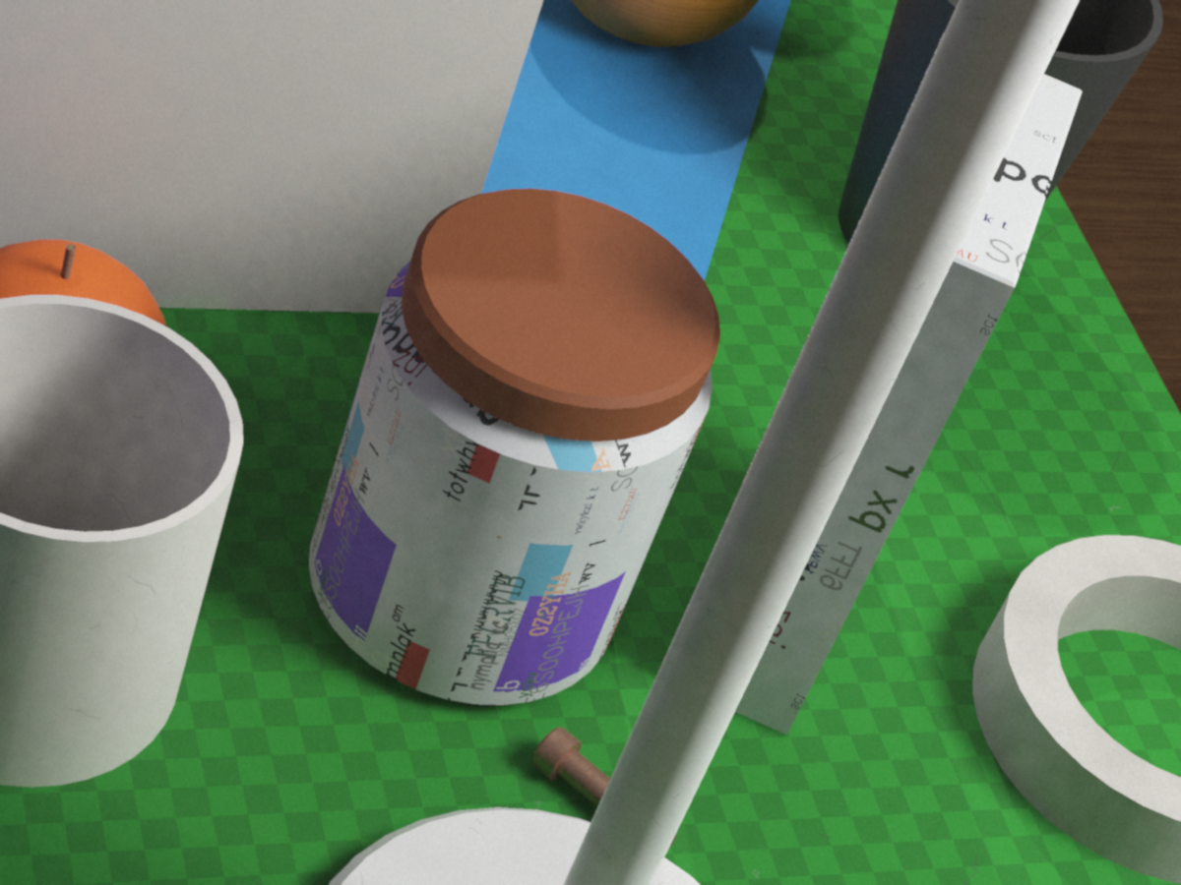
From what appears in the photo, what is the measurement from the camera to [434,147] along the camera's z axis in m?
0.78

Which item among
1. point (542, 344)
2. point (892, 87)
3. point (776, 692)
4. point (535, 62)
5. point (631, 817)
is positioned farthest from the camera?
point (535, 62)

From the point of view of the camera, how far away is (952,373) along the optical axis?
654 mm

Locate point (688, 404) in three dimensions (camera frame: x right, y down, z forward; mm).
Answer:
(24, -9, 669)

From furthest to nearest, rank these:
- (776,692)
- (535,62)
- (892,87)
(535,62) → (892,87) → (776,692)

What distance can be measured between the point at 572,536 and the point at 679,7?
0.30m

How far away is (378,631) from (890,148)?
265 millimetres

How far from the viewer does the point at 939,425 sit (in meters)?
0.66

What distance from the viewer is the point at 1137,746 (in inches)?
30.65

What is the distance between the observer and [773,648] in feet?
2.38

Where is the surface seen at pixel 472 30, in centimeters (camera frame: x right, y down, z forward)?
(-3.2, -11.2, 75.0)

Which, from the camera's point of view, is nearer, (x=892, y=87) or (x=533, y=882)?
(x=533, y=882)

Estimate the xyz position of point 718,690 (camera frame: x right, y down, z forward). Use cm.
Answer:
(2.6, 5.0, 55.2)

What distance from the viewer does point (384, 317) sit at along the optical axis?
675mm

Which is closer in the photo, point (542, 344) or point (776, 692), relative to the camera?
point (542, 344)

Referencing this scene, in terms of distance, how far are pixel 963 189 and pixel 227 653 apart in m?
0.31

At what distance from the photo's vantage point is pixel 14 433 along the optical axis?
684mm

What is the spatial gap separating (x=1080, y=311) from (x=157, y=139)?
0.33 meters

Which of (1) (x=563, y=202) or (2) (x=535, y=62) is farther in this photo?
(2) (x=535, y=62)

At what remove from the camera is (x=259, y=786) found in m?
0.68

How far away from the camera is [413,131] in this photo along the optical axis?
771mm

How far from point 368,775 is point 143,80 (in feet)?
0.64

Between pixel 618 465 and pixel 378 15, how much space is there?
0.16m
